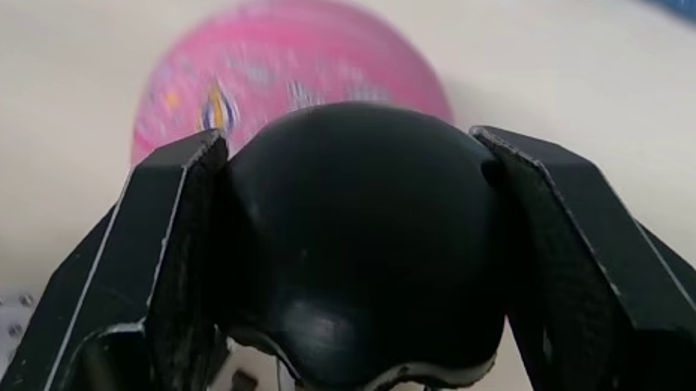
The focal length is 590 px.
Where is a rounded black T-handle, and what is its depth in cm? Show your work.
Location: (359, 220)
Opposite edges: (212, 247), (497, 261)
Size in the image = √((497 - 212)² + (261 - 247)²) = 285 px
True size ≈ 3.8 cm
Distance from the camera = focal length × true size / size in the image = 590 × 3.8 / 285 = 7.9 cm
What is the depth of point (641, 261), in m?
0.06
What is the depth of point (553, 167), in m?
0.08
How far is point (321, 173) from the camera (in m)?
0.08
